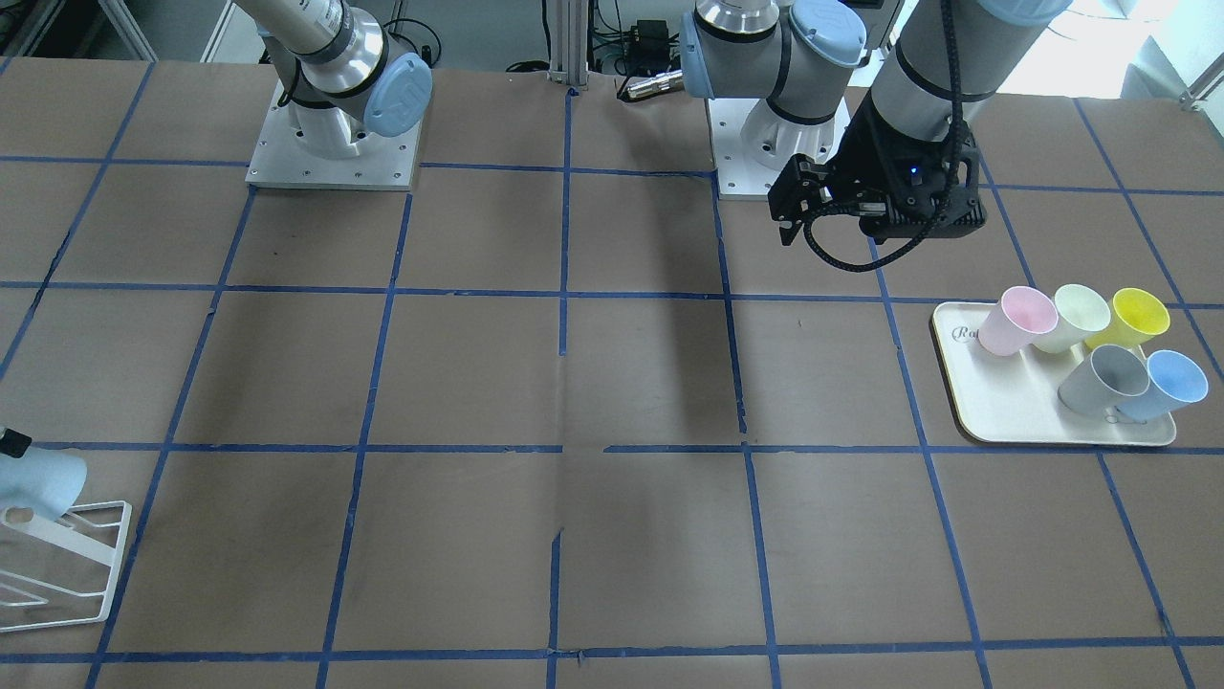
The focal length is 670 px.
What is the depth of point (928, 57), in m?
0.420
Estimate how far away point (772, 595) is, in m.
0.774
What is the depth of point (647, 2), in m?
2.400
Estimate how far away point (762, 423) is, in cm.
88.1
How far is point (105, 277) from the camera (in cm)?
94.8
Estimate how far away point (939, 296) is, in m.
1.000
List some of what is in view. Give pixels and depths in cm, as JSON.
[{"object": "blue cup on tray", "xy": [1175, 382], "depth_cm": 88.1}, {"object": "yellow cup", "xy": [1136, 317], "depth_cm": 93.3}, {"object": "pink cup", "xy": [1022, 314], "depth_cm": 93.3}, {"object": "aluminium frame post", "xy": [569, 19], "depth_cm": 109.1}, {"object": "grey cup", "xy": [1111, 375], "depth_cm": 88.7}, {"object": "cream serving tray", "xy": [1012, 399], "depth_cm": 91.6}]
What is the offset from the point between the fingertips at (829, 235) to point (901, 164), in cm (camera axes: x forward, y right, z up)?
-16.2, -0.1, 2.4
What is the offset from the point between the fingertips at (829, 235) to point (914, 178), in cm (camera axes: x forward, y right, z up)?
-16.5, 0.8, 1.3
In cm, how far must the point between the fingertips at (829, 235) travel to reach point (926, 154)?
17.3
